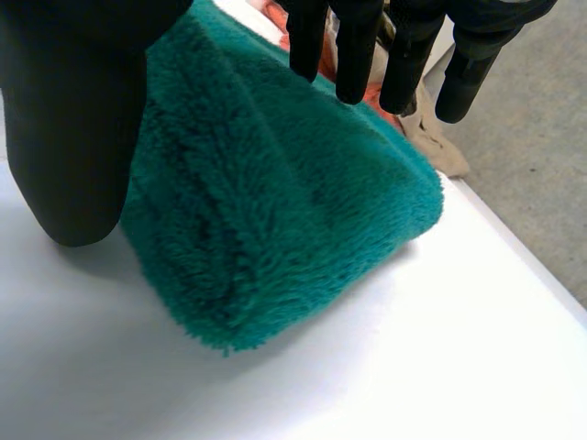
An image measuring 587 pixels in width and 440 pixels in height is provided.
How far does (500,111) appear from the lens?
729 mm

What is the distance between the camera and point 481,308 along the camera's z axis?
0.252m

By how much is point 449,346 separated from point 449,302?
0.141ft

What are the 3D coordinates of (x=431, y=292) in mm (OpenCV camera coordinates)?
(86, 46, 220)

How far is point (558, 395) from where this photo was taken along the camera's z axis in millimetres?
227

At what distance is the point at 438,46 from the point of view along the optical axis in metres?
0.832

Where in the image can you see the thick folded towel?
(276, 211)

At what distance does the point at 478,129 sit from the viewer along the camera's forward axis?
757 millimetres

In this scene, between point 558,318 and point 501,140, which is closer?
point 558,318

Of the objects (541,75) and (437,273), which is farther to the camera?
(541,75)

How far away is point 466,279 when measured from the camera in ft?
0.899

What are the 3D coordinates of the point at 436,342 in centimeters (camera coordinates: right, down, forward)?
(7.5, 6.4, 18.4)

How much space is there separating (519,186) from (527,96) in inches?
7.14

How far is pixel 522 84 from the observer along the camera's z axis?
2.321ft

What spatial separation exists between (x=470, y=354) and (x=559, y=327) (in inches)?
8.74

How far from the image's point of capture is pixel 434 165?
1.833 ft

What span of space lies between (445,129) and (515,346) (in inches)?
26.49
